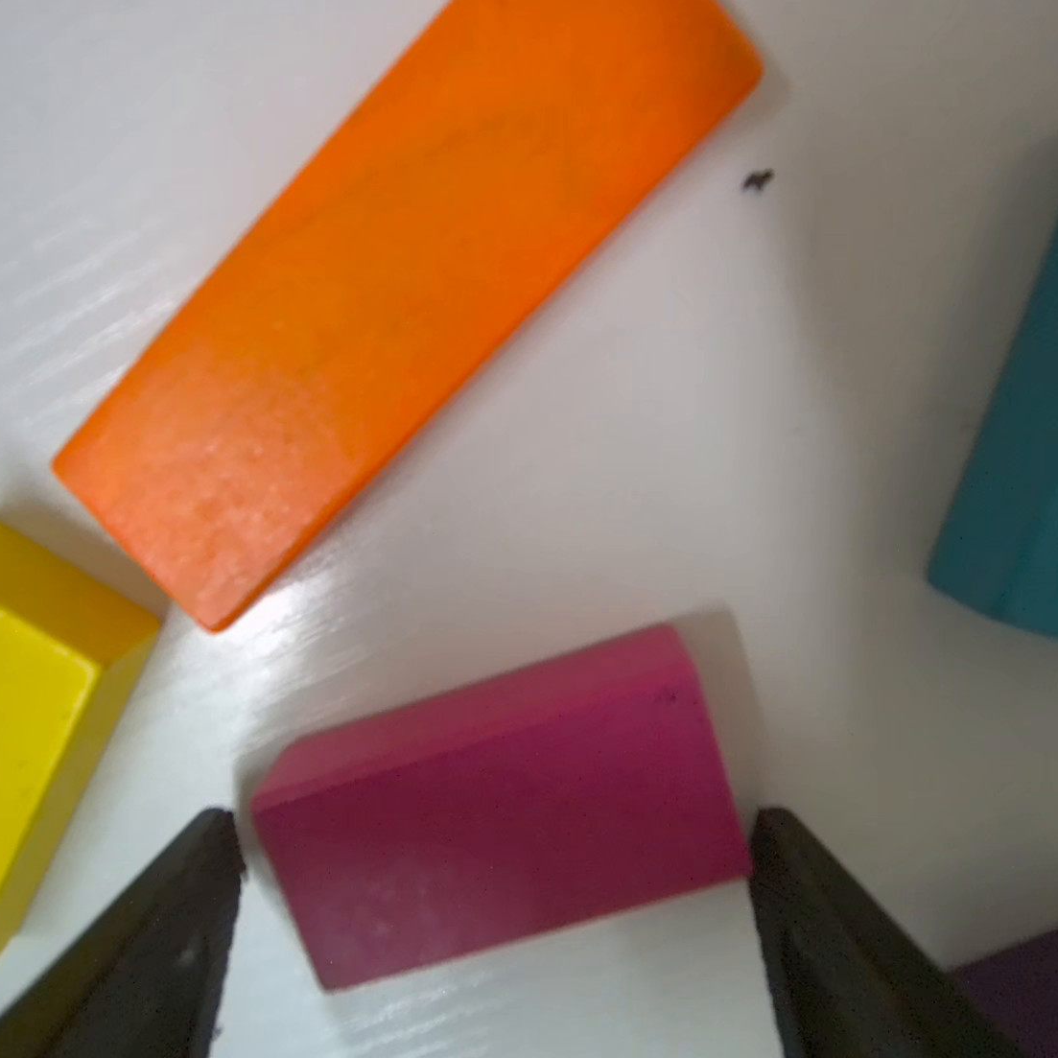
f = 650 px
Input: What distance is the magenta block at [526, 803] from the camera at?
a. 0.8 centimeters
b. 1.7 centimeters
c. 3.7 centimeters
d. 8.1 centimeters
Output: d. 8.1 centimeters
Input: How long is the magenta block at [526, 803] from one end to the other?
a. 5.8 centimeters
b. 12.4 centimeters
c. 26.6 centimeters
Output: a. 5.8 centimeters
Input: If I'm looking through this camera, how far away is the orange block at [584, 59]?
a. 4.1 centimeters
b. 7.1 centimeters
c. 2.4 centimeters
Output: b. 7.1 centimeters
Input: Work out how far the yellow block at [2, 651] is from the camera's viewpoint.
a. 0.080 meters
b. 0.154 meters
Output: a. 0.080 meters
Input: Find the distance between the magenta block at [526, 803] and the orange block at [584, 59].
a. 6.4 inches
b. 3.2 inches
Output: b. 3.2 inches
